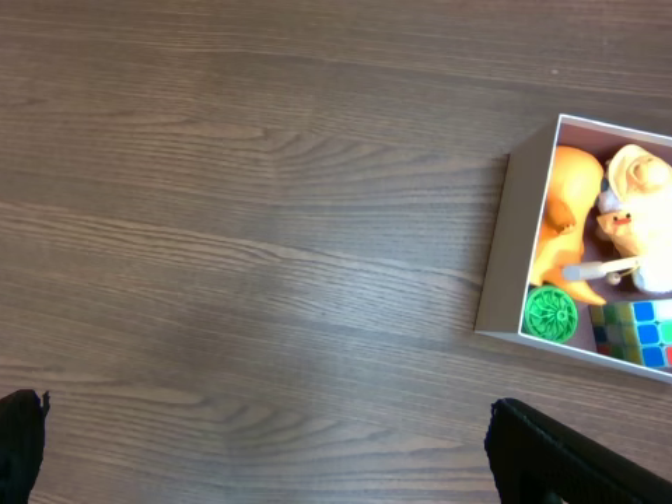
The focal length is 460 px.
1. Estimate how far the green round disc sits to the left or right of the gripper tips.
24.7 cm to the right
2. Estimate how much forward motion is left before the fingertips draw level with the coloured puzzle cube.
24.3 cm
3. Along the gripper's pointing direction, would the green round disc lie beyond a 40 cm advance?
No
